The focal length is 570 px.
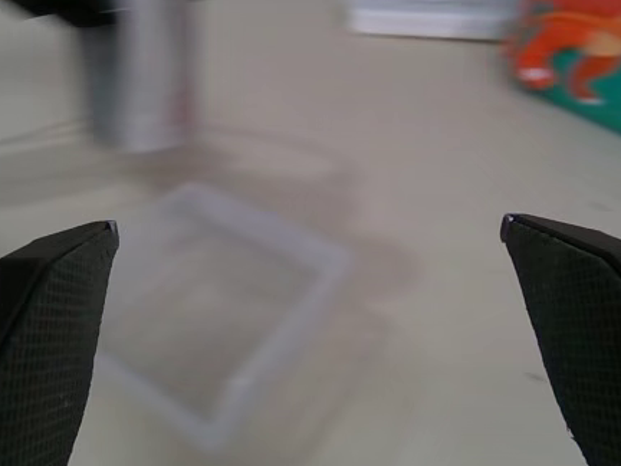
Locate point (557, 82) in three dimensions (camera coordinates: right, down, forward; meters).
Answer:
(0.222, -0.136, 0.517)

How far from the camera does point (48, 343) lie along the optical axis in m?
0.071

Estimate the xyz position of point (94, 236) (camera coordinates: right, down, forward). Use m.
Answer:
(-0.036, 0.001, 0.092)

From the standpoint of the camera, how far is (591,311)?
0.262ft

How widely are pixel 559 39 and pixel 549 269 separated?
0.481 m

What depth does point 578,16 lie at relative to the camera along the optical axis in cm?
48.4

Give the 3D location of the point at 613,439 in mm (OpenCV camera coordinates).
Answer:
(38, 26, 76)

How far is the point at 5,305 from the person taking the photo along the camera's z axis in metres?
0.065

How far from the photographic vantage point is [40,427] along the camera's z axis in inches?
2.70

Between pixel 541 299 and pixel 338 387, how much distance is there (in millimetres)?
182

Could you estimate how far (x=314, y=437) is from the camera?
0.244 m

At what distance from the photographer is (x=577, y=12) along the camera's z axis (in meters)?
0.486

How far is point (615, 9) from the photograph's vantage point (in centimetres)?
46.2

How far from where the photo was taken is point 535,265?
9.7 centimetres
